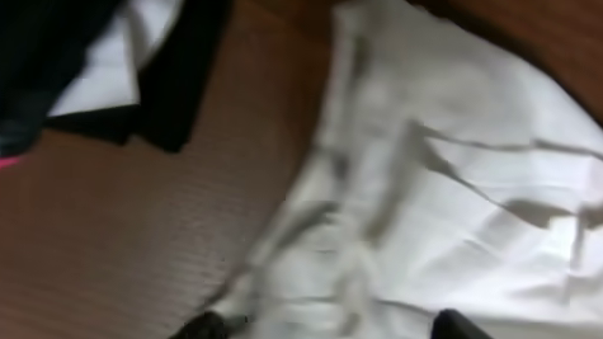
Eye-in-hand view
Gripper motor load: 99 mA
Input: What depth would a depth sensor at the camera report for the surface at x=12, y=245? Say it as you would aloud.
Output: Twenty-two centimetres
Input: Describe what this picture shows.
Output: A blurry close-up shows crumpled white fabric on a brown surface, with something black and white in the upper left corner and dark shapes along the bottom edge.
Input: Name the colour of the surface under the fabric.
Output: Dark brown
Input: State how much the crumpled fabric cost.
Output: Can't tell from the photo
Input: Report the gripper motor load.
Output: The gripper motor load is 99 mA.
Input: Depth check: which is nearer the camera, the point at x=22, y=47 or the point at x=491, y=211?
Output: The point at x=22, y=47
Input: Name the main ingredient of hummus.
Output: Chickpeas
